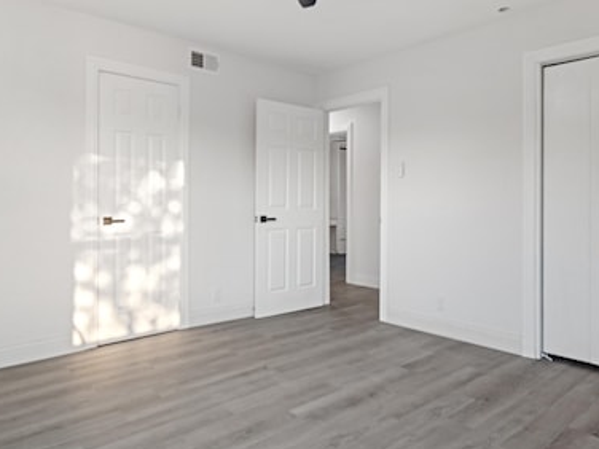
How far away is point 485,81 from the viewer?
12.1 ft

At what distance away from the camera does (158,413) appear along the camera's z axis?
2.73 metres

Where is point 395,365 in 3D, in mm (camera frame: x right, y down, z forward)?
(718, 1026, 3399)

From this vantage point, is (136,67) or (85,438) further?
(136,67)

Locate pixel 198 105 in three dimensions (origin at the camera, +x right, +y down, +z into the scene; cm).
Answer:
(-95, -114, 442)

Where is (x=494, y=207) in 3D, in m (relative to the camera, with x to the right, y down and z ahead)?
(1.61, -0.14, 3.67)

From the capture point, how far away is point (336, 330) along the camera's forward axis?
4.33 m

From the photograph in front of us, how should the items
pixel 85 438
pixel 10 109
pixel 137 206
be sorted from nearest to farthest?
pixel 85 438 < pixel 10 109 < pixel 137 206

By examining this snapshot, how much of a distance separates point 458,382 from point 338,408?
892mm

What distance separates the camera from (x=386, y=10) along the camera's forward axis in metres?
3.43

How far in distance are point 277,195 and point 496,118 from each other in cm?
232

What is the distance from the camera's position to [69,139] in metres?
3.71

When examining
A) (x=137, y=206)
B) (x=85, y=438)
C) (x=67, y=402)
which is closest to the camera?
(x=85, y=438)

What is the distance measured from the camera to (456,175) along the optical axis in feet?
12.9

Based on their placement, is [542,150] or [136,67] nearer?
[542,150]

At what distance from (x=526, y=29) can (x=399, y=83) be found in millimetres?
1290

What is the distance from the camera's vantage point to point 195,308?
14.7 feet

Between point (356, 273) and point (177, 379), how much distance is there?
12.8 ft

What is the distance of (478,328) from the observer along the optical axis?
150 inches

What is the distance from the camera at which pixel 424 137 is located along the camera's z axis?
165 inches

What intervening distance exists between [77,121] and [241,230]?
5.83 ft

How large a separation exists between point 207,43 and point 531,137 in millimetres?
2993

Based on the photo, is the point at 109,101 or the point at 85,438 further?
the point at 109,101
